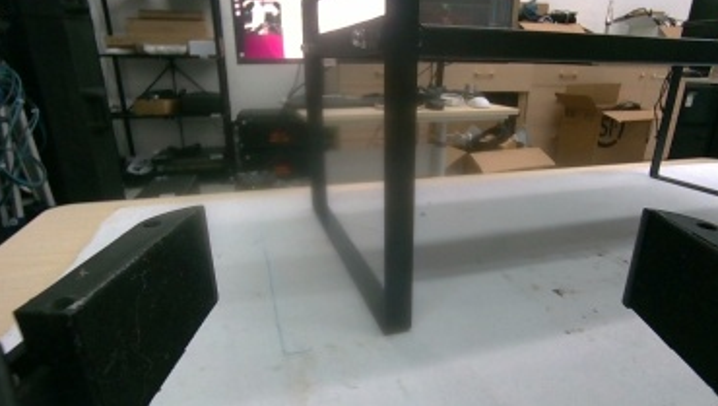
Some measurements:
Which lies at a shorter distance from the camera: point (247, 92) or the shelf at (398, 168)?
A) point (247, 92)
B) the shelf at (398, 168)
Answer:
B
Which lies at a shorter distance from the camera: point (2, 212) or point (627, 107)?
A) point (2, 212)
B) point (627, 107)
Answer:
A
Which lies at a shorter distance from the camera: point (229, 220) or point (472, 156)?
A) point (472, 156)
B) point (229, 220)
Answer:
B
Which lies at a shorter distance from the camera: point (573, 387) or point (497, 302)?
A) point (497, 302)
B) point (573, 387)
Answer:
B
